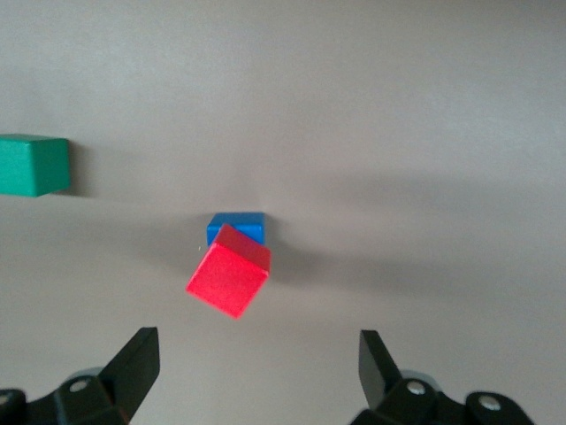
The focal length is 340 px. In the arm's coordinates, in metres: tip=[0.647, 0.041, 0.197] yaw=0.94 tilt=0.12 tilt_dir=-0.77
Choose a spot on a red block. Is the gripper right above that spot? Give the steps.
Red block: pixel (233, 272)
Spot straight below the gripper: (275, 228)
Offset right in the picture ≈ -0.031 m
Offset up in the picture ≈ -0.010 m
Picture right, in the arm's axes = (cos(yaw), sin(yaw)) = (cos(0.94), sin(0.94)) = (0.590, 0.808)
Picture up, in the arm's axes = (-sin(yaw), cos(yaw)) = (-0.808, 0.590)
Move = offset right × picture right + offset up × picture up = -0.031 × (0.590, 0.808) + (-0.010) × (-0.808, 0.590) = (-0.010, -0.031) m
Target = tip + move = (0.647, 0.041) + (-0.010, -0.031) = (0.637, 0.010) m
Distance to move = √((-0.010)² + (-0.031)²) = 0.033 m
Lined up (within 0.02 m)? 0.033 ≥ 0.02, so no
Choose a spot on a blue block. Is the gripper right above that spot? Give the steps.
Blue block: pixel (250, 223)
Spot straight below the gripper: (275, 228)
Offset right in the picture ≈ -0.021 m
Offset up in the picture ≈ 0.015 m
Picture right, in the arm's axes = (cos(yaw), sin(yaw)) = (cos(0.94), sin(0.94)) = (0.590, 0.808)
Picture up, in the arm's axes = (-sin(yaw), cos(yaw)) = (-0.808, 0.590)
Move = offset right × picture right + offset up × picture up = -0.021 × (0.590, 0.808) + 0.015 × (-0.808, 0.590) = (-0.025, -0.008) m
Target = tip + move = (0.647, 0.041) + (-0.025, -0.008) = (0.622, 0.033) m
Distance to move = √((-0.025)² + (-0.008)²) = 0.026 m
Lined up (within 0.02 m)? 0.026 ≥ 0.02, so no
